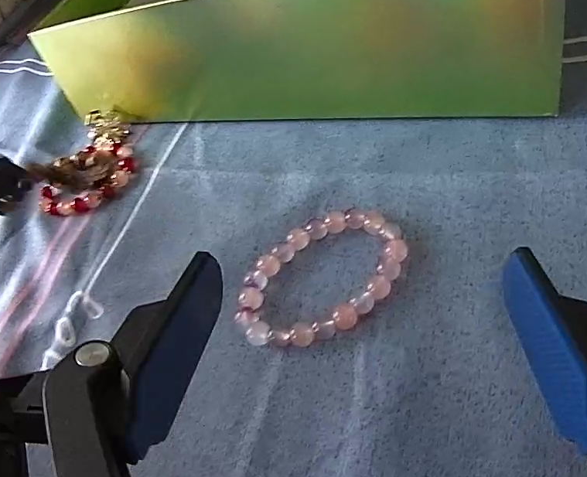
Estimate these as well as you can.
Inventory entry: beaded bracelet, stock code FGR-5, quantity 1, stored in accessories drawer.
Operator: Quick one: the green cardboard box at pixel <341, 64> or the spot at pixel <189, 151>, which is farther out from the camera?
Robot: The spot at pixel <189, 151>.
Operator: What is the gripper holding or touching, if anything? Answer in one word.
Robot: Nothing
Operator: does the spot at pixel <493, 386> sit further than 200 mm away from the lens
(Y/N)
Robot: N.
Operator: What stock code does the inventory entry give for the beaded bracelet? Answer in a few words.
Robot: Stock code FGR-5
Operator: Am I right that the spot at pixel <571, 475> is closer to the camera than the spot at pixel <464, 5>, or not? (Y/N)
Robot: Y.
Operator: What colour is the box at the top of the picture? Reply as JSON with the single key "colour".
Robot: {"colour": "green"}
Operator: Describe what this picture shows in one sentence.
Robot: A pink beaded bracelet lies on blue-grey fabric between two blue-padded gripper fingers, with a green box behind it and a red and pink beaded item off to the left.
